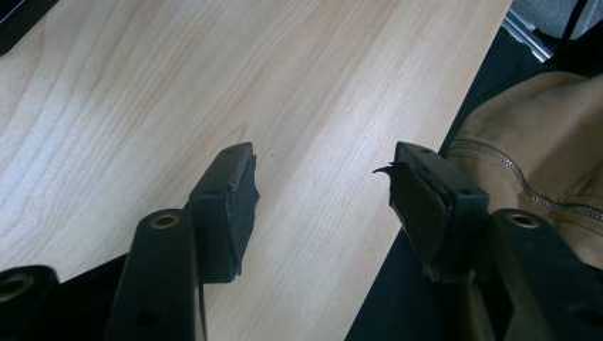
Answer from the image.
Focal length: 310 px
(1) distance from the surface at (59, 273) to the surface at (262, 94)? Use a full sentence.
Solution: From the surface at (59, 273) to the surface at (262, 94) it is 148 mm.
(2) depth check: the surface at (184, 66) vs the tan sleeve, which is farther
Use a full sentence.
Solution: Out of the surface at (184, 66) and the tan sleeve, the one further from the camera is the tan sleeve.
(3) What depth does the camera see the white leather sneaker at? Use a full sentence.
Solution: I can't spot any white leather sneaker.
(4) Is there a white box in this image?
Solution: no
